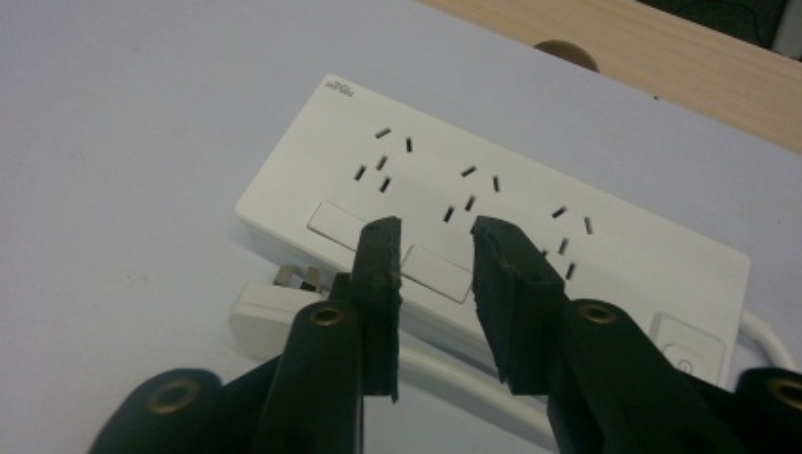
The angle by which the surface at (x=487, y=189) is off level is 2 degrees.
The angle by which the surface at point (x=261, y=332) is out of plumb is 25 degrees.
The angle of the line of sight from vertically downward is 20 degrees.
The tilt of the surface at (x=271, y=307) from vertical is 63 degrees.
